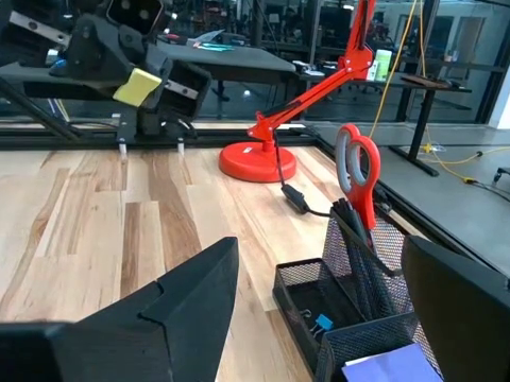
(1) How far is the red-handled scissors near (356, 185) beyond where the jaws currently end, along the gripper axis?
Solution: 0.233 m
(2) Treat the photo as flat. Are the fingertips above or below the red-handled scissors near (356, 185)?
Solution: below
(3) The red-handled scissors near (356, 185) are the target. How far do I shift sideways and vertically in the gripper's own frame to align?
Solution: right by 0.052 m / down by 0.061 m
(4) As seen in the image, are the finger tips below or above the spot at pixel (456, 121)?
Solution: below
